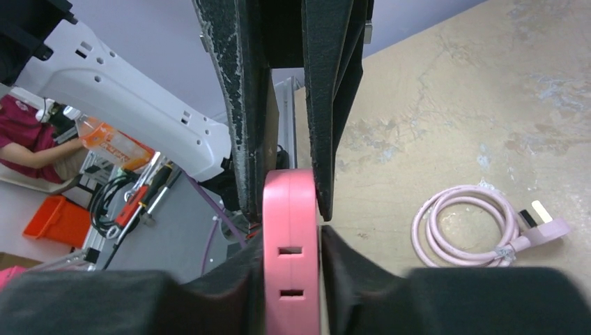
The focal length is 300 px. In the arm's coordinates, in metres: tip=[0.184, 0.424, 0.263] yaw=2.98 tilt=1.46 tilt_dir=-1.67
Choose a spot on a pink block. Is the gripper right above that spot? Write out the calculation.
Pink block: at (290, 219)
Going straight down, the gripper lands at: (407, 314)
Error right in the picture ≈ 0.024 m, ignoring height (the point only appears left of the landing spot because of the viewpoint)
Error up in the picture ≈ -0.024 m, ignoring height (the point only appears above the landing spot because of the viewpoint)
Picture right, in the arm's axes = (cos(yaw), sin(yaw)) = (cos(2.98), sin(2.98)) = (-0.987, 0.161)
Picture up, in the arm's axes = (-sin(yaw), cos(yaw)) = (-0.161, -0.987)
Move = error right · picture right + error up · picture up = 0.024 · (-0.987, 0.161) + (-0.024) · (-0.161, -0.987) = (-0.020, 0.028) m
New position = tip + move = (0.184, 0.424) + (-0.020, 0.028) = (0.164, 0.452) m
Length of the move = √((-0.020)² + 0.028²) = 0.034 m
Lined up (within 0.02 m)? 0.034 ≥ 0.02, so no
